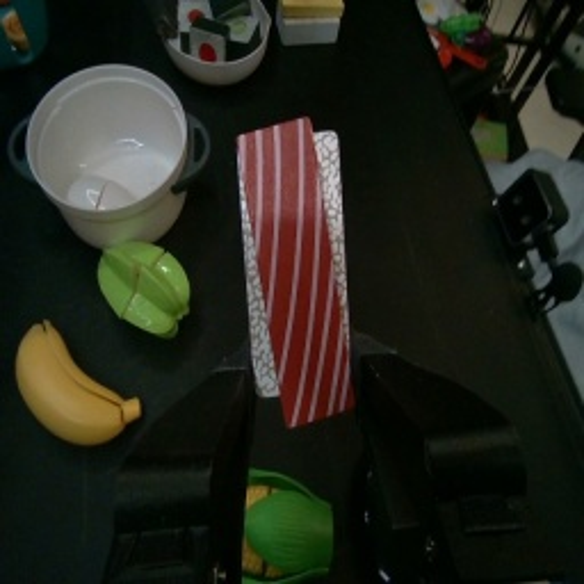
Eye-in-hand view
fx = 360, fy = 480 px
If I'm looking through this camera, how far away is the spot at pixel 138,500? Reply in plain English.
The range from the camera to the spot at pixel 138,500 is 6.9 cm.
Straight-line distance, the spot at pixel 448,496 to the spot at pixel 151,509? Reply in plain English.
From the spot at pixel 448,496 to the spot at pixel 151,509 it is 5.9 cm.
Checking: how far is the spot at pixel 151,509 from my camera right now? Reply in plain English.
The spot at pixel 151,509 sits 6.9 cm from the camera.
